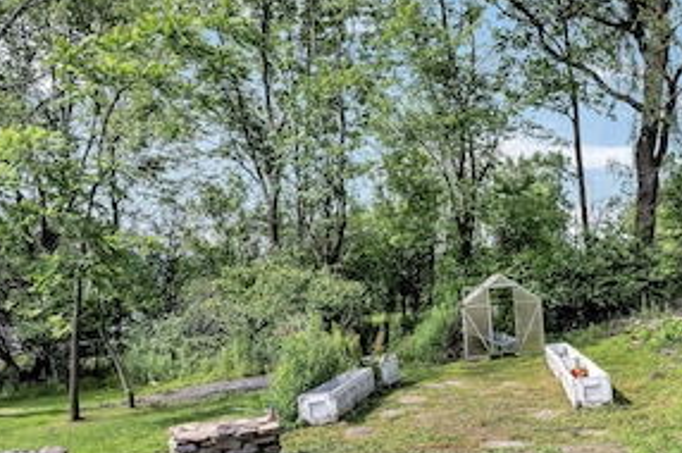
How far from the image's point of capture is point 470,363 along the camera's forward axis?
13490 millimetres

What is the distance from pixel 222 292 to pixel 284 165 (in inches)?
132

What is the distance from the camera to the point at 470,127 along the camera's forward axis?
1668 cm

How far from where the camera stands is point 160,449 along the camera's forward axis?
290 inches

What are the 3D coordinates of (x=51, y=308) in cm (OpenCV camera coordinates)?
(-424, 135, 1120)

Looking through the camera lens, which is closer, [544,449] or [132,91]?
[544,449]

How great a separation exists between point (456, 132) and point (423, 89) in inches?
52.6

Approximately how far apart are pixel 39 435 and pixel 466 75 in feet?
41.0

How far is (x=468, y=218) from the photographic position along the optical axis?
16.8 metres

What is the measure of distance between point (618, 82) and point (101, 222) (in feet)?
43.3

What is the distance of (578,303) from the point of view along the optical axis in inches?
599

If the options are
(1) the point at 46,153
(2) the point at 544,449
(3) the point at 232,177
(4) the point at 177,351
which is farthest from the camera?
(3) the point at 232,177

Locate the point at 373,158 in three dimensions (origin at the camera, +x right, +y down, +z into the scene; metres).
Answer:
(1.00, -1.68, 16.83)

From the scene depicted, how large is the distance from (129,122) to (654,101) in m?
12.1

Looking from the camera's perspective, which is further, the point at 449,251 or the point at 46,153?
the point at 449,251

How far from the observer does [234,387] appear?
40.7 ft

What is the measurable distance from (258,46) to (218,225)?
6125 mm

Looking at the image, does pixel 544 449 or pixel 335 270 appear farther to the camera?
pixel 335 270

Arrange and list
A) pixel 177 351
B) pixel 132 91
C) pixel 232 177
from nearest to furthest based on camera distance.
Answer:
pixel 132 91 → pixel 177 351 → pixel 232 177

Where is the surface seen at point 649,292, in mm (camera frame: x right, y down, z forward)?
(7719, 1607, 14662)

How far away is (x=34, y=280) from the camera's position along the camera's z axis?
404 inches

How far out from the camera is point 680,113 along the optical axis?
51.7 ft

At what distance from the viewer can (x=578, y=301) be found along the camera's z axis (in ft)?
49.8
